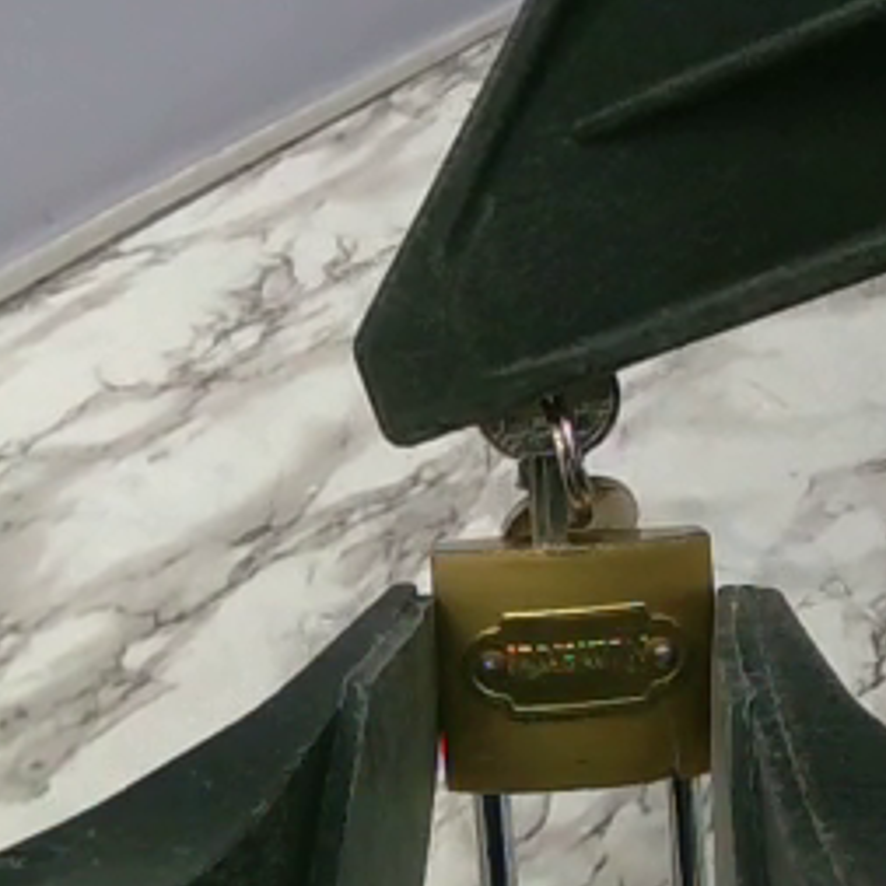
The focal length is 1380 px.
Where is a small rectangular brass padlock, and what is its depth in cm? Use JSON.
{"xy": [572, 642], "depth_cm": 14.3}
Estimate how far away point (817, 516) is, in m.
0.42
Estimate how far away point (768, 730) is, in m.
0.10
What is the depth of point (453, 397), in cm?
14.0
